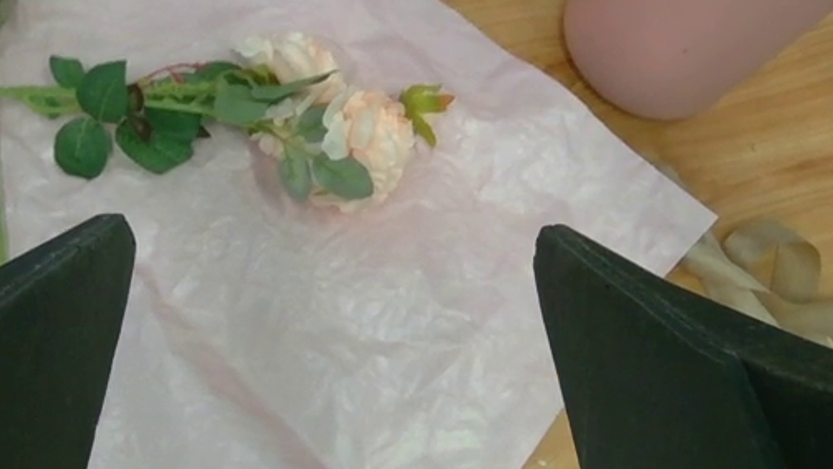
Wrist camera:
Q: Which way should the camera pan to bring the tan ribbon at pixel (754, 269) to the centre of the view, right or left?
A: right
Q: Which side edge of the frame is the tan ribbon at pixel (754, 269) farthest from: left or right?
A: left
